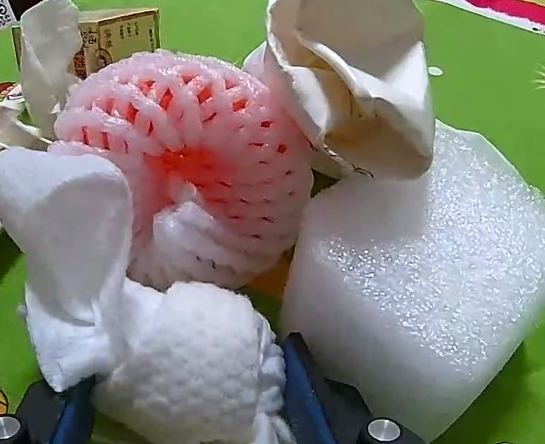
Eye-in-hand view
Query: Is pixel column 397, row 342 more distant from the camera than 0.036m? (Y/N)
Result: Y.
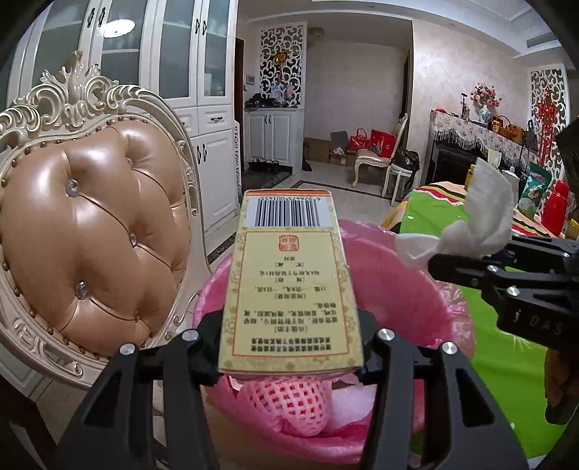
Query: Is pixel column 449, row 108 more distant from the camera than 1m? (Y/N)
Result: Y.
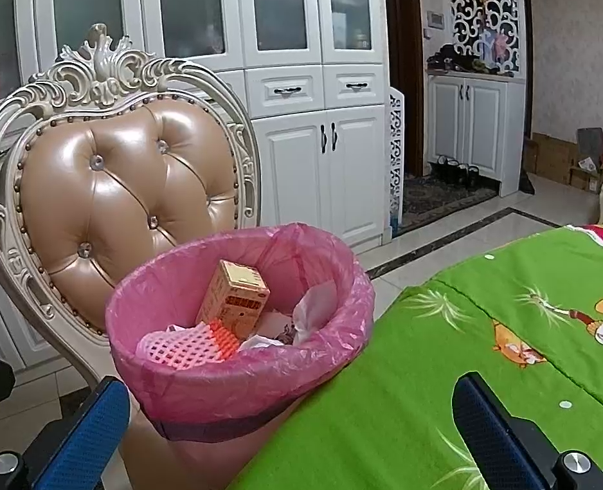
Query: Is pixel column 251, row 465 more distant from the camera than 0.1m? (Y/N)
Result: Y.
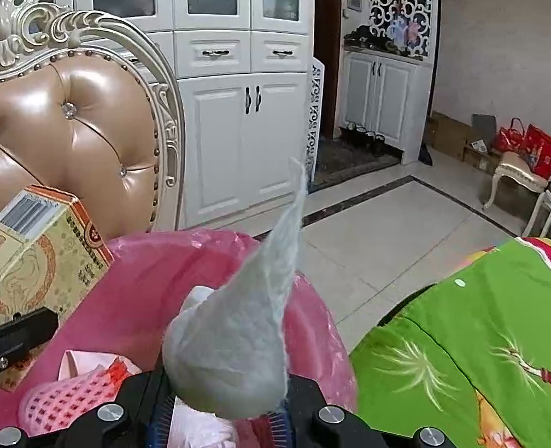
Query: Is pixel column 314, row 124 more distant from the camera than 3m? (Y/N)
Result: N.
